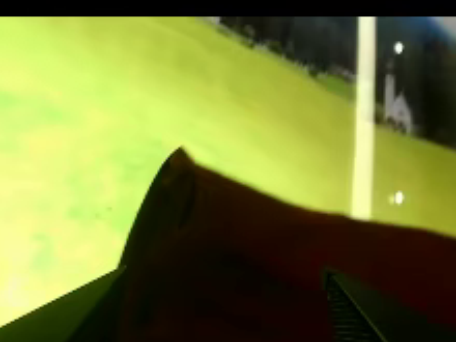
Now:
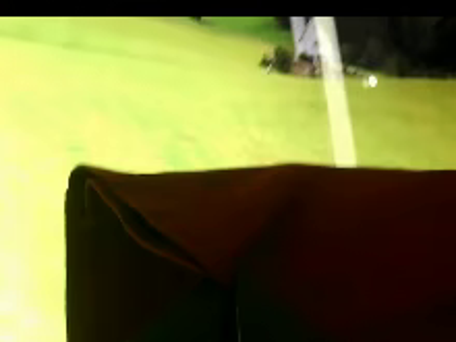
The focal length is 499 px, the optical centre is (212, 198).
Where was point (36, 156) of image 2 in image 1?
[153, 138]
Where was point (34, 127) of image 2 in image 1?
[157, 113]
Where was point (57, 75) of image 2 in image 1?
[185, 76]
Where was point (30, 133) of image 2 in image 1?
[153, 117]
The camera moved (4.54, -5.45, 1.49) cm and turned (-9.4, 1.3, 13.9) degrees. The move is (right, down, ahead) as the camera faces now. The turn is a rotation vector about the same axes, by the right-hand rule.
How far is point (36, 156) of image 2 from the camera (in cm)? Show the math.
In image 1: (153, 138)
Lens distortion: small
Corrected for the turn = (153, 138) rotated by (9.4, -1.3, -13.9) degrees = (116, 71)
Disparity in y = 71 − 156 = -85 px
Pixels from centre = 71 − 198 = -127 px
Depth = (focal length × move down − pixels from centre × move ahead) / disparity = (499 × (-5.45) − (-127) × 1.49) / (-85) = (-2719.55 − (-189.23)) / (-85) = -2530.32 / (-85) = 29.8 cm
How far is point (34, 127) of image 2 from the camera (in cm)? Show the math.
In image 1: (157, 113)
Lens distortion: small
Corrected for the turn = (157, 113) rotated by (9.4, -1.3, -13.9) degrees = (113, 44)
Disparity in y = 44 − 127 = -83 px
Pixels from centre = 44 − 198 = -154 px
Depth = (focal length × move down − pixels from centre × move ahead) / disparity = (499 × (-5.45) − (-154) × 1.49) / (-83) = (-2719.55 − (-229.46)) / (-83) = -2490.09 / (-83) = 30.0 cm
